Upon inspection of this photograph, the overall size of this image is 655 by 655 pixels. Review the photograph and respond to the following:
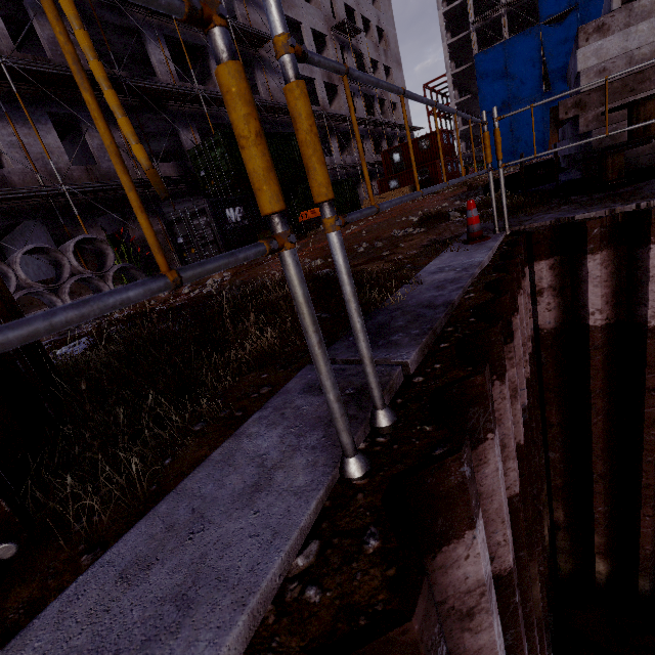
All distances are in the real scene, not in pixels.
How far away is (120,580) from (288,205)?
1869 cm

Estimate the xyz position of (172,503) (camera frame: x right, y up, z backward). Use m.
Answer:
(-0.56, -0.64, -1.19)

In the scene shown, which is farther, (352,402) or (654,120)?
(654,120)

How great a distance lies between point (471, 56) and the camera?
58469 mm

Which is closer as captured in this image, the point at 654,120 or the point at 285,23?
the point at 285,23

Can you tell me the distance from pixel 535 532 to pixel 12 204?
17.5m

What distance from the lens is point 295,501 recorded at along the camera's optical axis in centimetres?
104

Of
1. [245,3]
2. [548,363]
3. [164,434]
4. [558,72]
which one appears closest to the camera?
[164,434]

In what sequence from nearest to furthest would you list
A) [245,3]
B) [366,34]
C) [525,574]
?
[525,574] → [245,3] → [366,34]

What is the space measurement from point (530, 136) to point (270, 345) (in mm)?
61074

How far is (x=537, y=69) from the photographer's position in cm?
4450

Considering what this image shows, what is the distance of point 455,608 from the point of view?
1.25 meters

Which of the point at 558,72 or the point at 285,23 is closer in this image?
the point at 285,23

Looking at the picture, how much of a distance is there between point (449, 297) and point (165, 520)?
7.04 feet

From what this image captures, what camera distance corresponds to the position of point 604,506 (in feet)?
15.4

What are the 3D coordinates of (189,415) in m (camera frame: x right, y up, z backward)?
(-0.75, -0.47, -1.78)

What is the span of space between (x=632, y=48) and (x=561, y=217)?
340 centimetres

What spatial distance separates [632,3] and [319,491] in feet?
25.4

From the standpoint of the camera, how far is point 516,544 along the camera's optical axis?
2.32 m

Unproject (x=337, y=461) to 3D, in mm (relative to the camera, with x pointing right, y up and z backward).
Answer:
(34, -472, -1156)

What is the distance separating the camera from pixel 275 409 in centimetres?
160

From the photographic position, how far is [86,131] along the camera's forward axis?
546 inches

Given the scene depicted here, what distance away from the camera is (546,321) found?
409 centimetres
